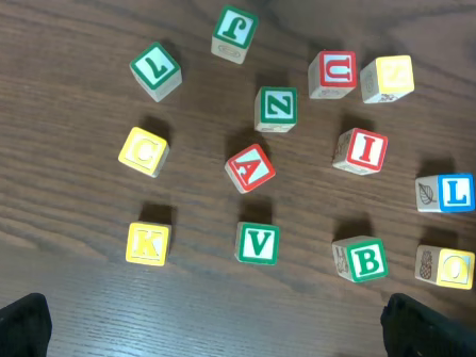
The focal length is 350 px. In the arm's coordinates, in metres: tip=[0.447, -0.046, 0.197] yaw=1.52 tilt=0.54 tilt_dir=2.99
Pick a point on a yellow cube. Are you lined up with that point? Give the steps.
Yellow cube: pixel (390, 78)
Where the gripper would land: (196, 250)
Gap right in the image ≈ 0.155 m
Gap up in the image ≈ 0.142 m
Image right, in the arm's axes = (cos(yaw), sin(yaw)) = (cos(1.52), sin(1.52)) = (0.051, 0.999)
Image up, in the arm's axes = (-sin(yaw), cos(yaw)) = (-0.999, 0.051)
Move = gap right · image right + gap up · image up = 0.155 · (0.051, 0.999) + 0.142 · (-0.999, 0.051) = (-0.134, 0.162) m
Target = tip + move = (0.447, -0.046) + (-0.134, 0.162) = (0.313, 0.116) m
Distance to move = √((-0.134)² + 0.162²) = 0.210 m
Lined up (within 0.02 m)? 0.210 ≥ 0.02, so no
